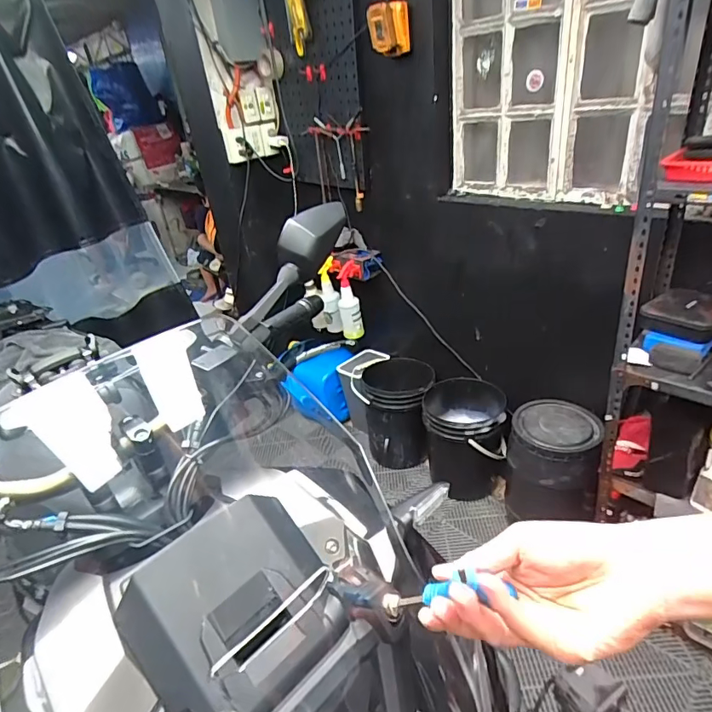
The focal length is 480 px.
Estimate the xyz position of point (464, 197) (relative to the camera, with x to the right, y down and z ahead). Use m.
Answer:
(0.372, -0.545, 1.637)

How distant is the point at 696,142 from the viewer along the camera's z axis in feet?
2.993

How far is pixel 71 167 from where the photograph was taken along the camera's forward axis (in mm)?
1729

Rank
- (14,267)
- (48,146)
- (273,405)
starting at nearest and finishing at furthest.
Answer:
(273,405) < (48,146) < (14,267)

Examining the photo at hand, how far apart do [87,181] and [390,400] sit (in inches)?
55.69

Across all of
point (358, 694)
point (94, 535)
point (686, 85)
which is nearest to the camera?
point (358, 694)

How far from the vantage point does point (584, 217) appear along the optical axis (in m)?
1.312

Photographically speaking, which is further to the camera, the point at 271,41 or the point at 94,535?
the point at 271,41

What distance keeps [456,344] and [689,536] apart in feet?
5.313

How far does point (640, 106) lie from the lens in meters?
1.124

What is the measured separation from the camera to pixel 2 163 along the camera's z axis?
5.544 feet

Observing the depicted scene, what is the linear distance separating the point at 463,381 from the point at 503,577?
5.093 feet

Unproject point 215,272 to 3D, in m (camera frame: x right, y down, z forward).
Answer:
(-0.795, -0.471, 2.711)

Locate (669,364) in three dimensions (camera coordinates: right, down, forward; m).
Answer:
(0.701, 0.018, 1.066)

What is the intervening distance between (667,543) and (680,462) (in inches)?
43.19

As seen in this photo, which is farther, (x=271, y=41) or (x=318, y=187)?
(x=318, y=187)

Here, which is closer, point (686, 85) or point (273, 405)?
point (273, 405)

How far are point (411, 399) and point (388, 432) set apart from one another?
183mm

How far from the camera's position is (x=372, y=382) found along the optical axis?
205.9 cm

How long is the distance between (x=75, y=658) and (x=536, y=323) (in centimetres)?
163.8

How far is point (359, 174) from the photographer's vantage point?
1731 millimetres

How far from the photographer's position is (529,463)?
4.876ft

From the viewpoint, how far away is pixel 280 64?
172.0 cm
